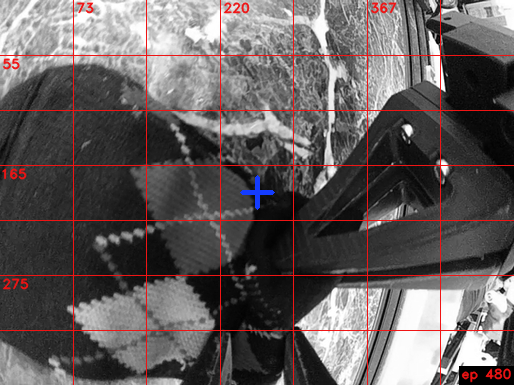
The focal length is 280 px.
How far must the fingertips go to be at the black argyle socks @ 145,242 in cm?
5.4 centimetres

